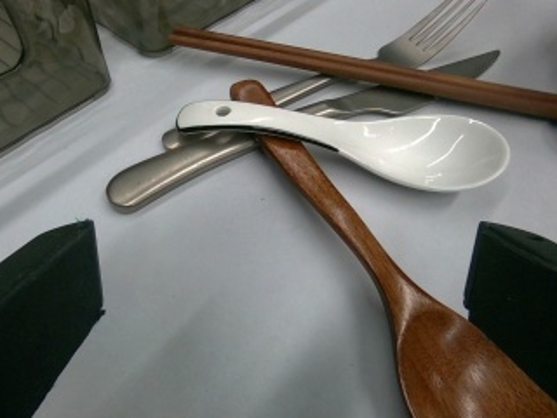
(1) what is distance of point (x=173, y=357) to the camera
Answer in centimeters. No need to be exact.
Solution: Looks like 12 cm.
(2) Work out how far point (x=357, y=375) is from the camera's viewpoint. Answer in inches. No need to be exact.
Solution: About 5 in from the camera.
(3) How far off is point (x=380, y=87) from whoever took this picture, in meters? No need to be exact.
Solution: About 0.20 m.
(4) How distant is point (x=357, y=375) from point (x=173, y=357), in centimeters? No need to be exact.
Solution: 6 cm or so.
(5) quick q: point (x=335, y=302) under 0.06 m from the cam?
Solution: no
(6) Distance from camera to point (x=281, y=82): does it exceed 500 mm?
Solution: no
